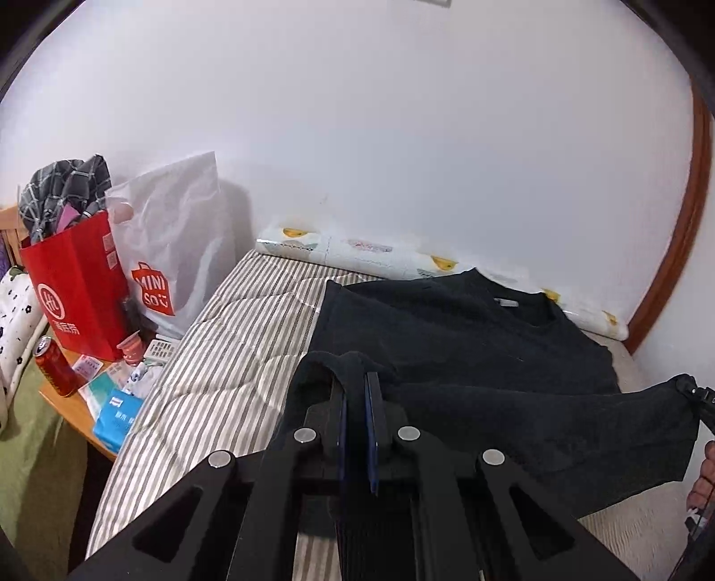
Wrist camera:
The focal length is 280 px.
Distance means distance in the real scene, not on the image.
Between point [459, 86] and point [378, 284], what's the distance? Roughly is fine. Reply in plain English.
Best guess: 332 millimeters.
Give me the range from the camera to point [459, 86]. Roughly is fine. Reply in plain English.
Roughly 286 millimeters from the viewpoint.
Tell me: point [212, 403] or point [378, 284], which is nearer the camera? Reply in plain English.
The closer one is point [212, 403].
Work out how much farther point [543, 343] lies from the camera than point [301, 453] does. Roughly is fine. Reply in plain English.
About 277 millimeters.
